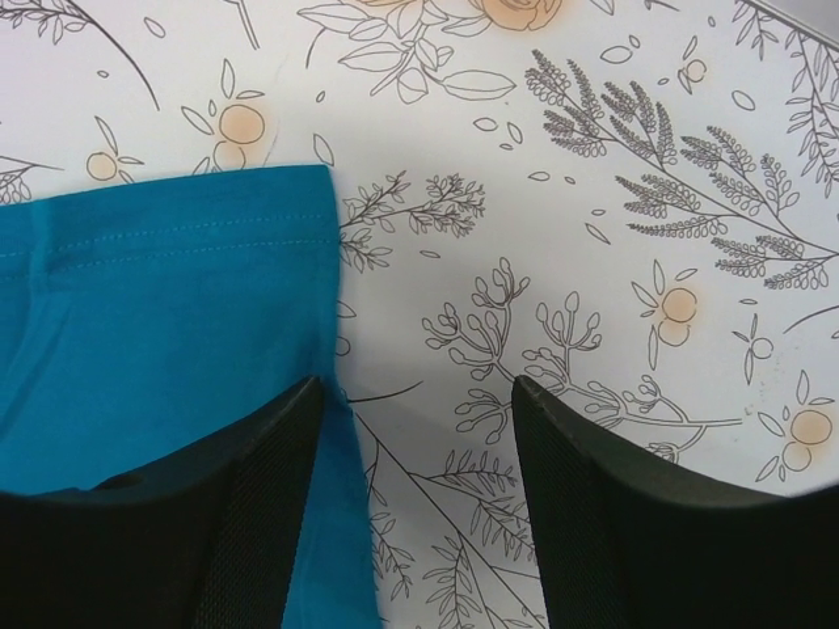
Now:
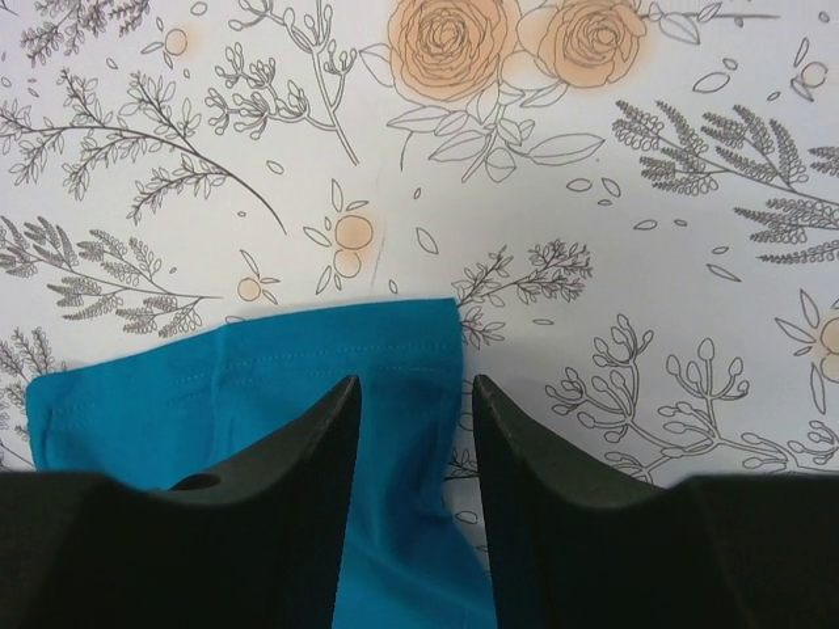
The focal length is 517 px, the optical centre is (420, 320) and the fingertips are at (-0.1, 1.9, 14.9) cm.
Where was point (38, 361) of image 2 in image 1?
out of view
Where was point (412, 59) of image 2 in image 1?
out of view
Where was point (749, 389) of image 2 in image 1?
[600, 342]
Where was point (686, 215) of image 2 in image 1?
[575, 174]
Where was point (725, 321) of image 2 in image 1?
[591, 278]
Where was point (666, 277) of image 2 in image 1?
[549, 229]
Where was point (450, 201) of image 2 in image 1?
[355, 112]
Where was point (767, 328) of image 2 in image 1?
[624, 289]
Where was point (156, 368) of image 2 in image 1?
out of view
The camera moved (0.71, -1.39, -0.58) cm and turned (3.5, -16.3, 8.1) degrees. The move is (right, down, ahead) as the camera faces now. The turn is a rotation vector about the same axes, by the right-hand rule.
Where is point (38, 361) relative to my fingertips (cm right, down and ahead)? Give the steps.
In image 1: out of view, so can't triangulate
Estimated depth ≈ 20.1 cm
Right of the camera ≈ -15.1 cm
Down from the camera ≈ 1.6 cm
Offset = (right, down, depth) - fingertips = (-15.1, 1.6, 20.1) - (-0.1, 1.9, 14.9) = (-15.0, -0.3, 5.2) cm
Between the fingers? no
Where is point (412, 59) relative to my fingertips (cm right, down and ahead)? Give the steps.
In image 1: out of view, so can't triangulate
Estimated depth ≈ 15.6 cm
Right of the camera = (x - centre x) * depth / focal length = (412 - 420) * 15.6 / 517 = -0.2 cm
Down from the camera = (y - centre y) * depth / focal length = (59 - 320) * 15.6 / 517 = -7.9 cm
Offset = (right, down, depth) - fingertips = (-0.2, -7.9, 15.6) - (-0.1, 1.9, 14.9) = (-0.1, -9.8, 0.7) cm
Between the fingers? no
